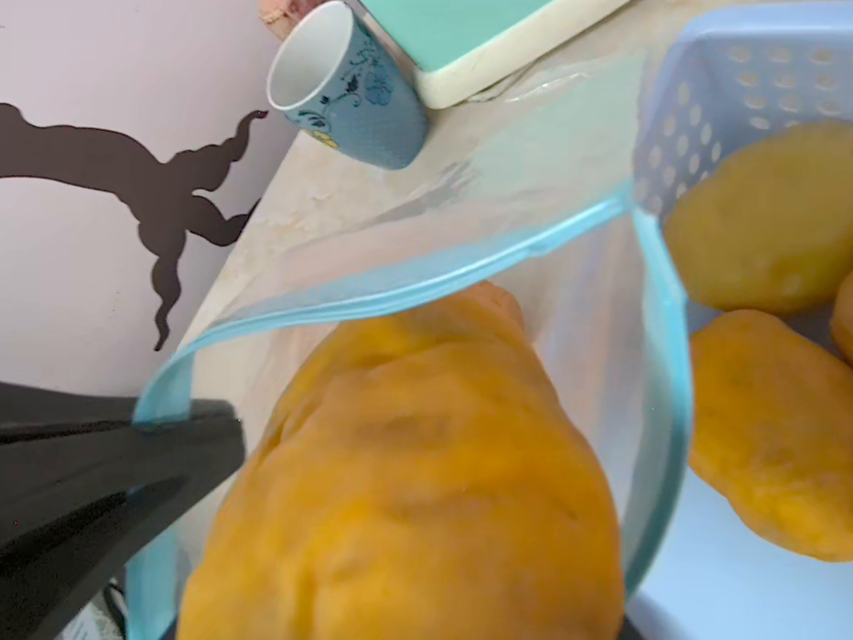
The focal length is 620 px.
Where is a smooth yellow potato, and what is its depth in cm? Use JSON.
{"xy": [399, 618], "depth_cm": 6.4}
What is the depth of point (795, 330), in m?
0.251
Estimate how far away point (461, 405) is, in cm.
8.0
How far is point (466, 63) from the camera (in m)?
0.415
